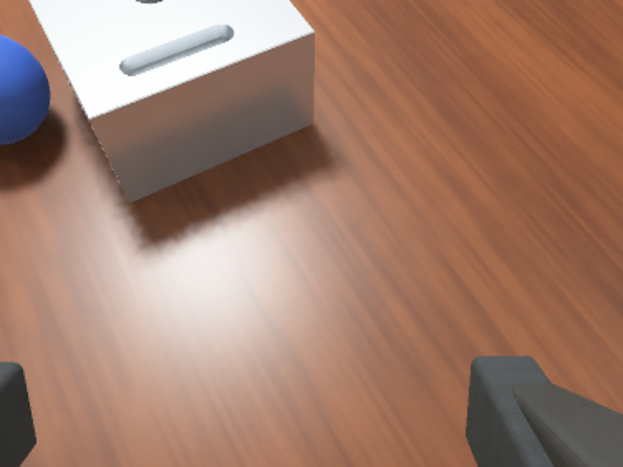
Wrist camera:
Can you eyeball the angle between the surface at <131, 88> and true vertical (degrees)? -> 90
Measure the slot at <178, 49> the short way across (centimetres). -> 1.0
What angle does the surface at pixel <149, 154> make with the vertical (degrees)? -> 0
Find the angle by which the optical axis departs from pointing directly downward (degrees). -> 30
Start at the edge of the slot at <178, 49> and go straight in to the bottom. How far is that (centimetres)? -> 0.6
